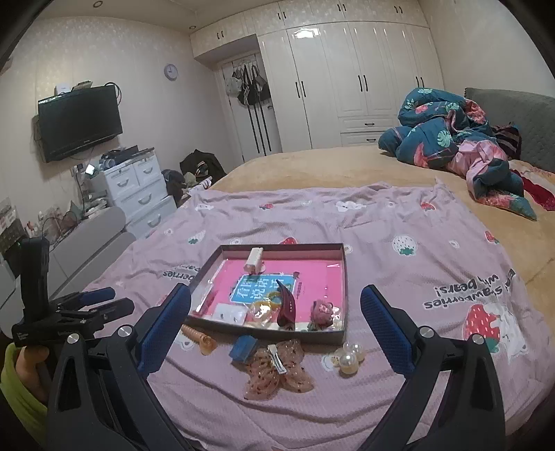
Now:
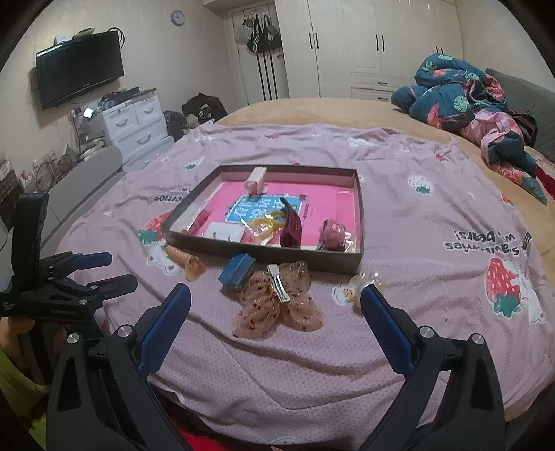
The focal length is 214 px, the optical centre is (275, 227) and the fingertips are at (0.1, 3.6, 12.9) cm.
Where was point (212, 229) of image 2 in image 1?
[219, 310]
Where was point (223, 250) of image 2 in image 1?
[231, 330]
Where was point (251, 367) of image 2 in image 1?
[259, 420]
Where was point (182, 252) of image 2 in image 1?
[196, 331]
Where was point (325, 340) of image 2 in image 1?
[316, 398]
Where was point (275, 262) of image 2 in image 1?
[273, 342]
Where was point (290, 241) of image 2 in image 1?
[286, 321]
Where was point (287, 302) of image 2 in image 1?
[284, 373]
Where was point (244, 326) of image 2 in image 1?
[252, 392]
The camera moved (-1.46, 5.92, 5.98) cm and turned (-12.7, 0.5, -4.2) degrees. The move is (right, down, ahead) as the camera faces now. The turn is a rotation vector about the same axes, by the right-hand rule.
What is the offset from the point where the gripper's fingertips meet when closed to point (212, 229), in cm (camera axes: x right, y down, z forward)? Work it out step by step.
Match in image 1: (219, 310)
Lens distortion: too large to triangulate
Depth ≈ 33.2 cm
Right of the camera ≈ -10.1 cm
Down from the camera ≈ 0.2 cm
Offset = (right, down, depth) − fingertips = (-10.1, 0.2, 33.2) − (0.1, 3.6, 12.9) = (-10.2, -3.4, 20.3) cm
Between the fingers? no
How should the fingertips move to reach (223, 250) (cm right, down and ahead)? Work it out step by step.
Match in image 1: (231, 330)
Lens distortion: too large to triangulate
Depth ≈ 28.5 cm
Right of the camera ≈ -7.1 cm
Down from the camera ≈ 3.1 cm
Offset = (right, down, depth) − fingertips = (-7.1, 3.1, 28.5) − (0.1, 3.6, 12.9) = (-7.2, -0.5, 15.6) cm
Between the fingers? no
